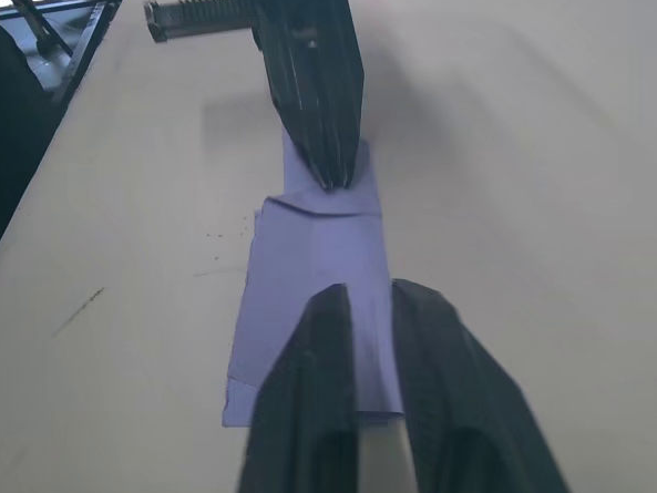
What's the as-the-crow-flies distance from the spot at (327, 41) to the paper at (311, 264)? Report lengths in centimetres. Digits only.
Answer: 7.5
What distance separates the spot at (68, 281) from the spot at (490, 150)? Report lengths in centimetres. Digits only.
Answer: 16.1
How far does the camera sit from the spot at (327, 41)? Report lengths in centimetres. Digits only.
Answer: 14.4
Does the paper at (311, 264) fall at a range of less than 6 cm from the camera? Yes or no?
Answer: No
